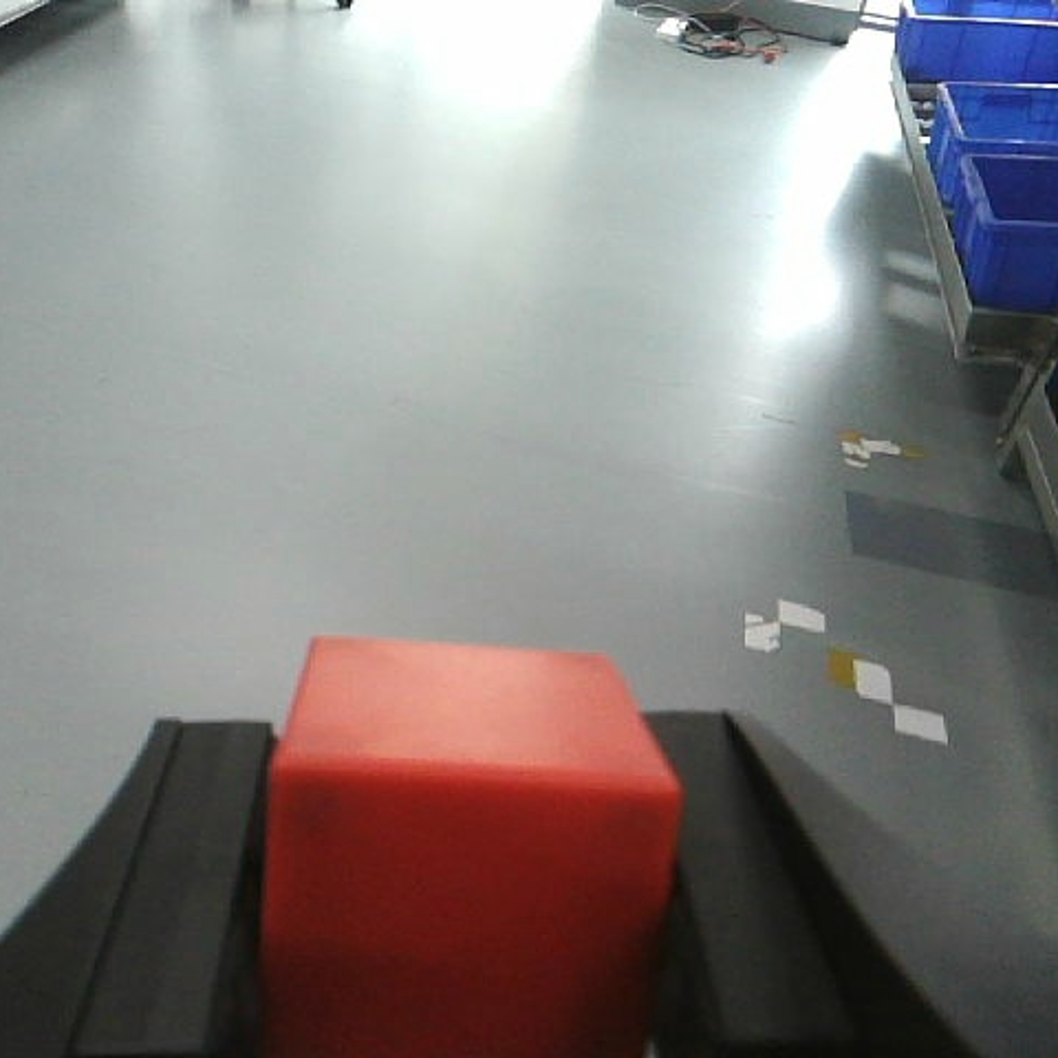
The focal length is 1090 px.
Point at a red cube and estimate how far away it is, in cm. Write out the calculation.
Pixel: (479, 799)
Opposite edges: (269, 845), (672, 866)
Apparent span = √((672 - 269)² + (866 - 845)²) = 404 px
Physical span ≈ 3.6 cm
Depth = focal length · physical span / apparent span = 1090 · 3.6 / 404 = 9.7 cm
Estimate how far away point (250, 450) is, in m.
1.838
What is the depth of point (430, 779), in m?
0.090
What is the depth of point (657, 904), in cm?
10.0
